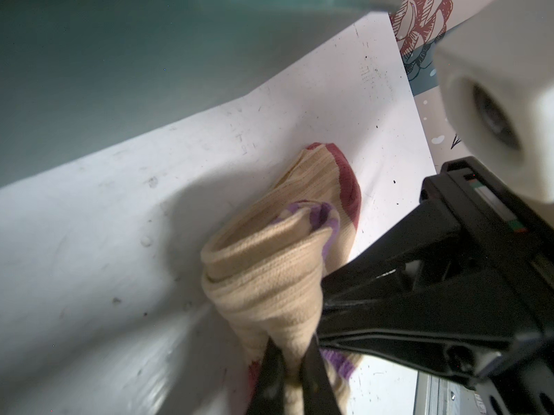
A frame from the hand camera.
Depth of the socks near (268, 274) from the viewer?
=> about 7.8 cm
Give an estimate of the distance between the surface at (259, 129) and the socks near (268, 274).
=> about 8.3 cm
I want to know how far the surface at (203, 123) is from the camera.
=> about 10.7 cm
How far back from the lens is the surface at (250, 152)?
=> about 12.5 cm
Estimate how far from the lens the surface at (336, 338) is.
=> about 10.2 cm
Compute the depth of the surface at (232, 310) in camera coordinates.
=> about 8.0 cm
